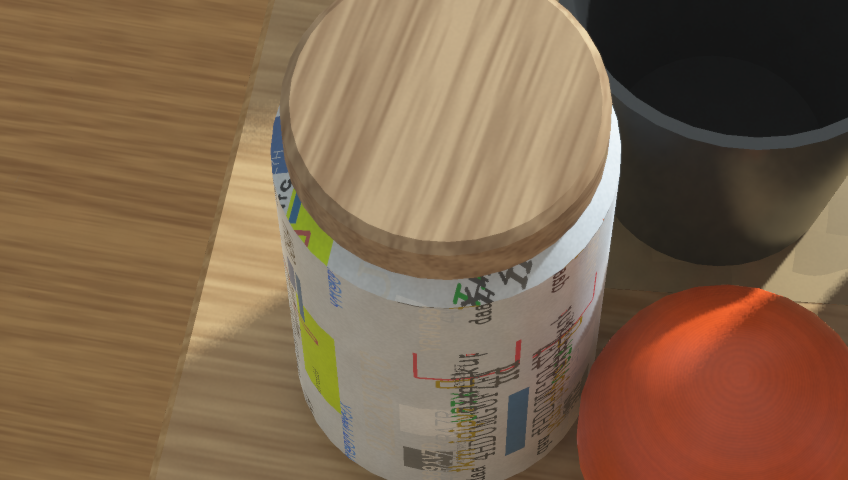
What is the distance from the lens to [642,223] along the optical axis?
0.621m

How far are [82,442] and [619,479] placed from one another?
0.977 metres

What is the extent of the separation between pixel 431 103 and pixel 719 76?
0.539ft

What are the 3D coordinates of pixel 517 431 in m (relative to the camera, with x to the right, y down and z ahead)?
(0.021, 0.043, 0.577)

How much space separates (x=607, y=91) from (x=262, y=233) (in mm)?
153

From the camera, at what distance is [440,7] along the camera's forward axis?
51.3 centimetres

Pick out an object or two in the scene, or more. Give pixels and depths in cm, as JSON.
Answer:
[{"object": "jar", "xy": [445, 228], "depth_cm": 49.2}]

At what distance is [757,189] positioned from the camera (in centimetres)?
57.5

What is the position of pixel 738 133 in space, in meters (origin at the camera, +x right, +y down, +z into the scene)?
(0.079, -0.027, 0.643)

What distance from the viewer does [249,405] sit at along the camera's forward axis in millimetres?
616

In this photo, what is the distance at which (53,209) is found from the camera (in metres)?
1.568

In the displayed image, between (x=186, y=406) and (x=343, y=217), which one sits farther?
(x=186, y=406)

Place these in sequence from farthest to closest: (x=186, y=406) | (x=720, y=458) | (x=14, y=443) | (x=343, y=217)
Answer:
(x=14, y=443)
(x=186, y=406)
(x=720, y=458)
(x=343, y=217)

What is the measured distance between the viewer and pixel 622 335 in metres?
0.570

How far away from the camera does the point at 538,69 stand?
0.507m

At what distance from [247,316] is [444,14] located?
0.456ft

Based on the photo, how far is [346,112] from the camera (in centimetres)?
50.3

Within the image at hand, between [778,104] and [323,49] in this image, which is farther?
[778,104]
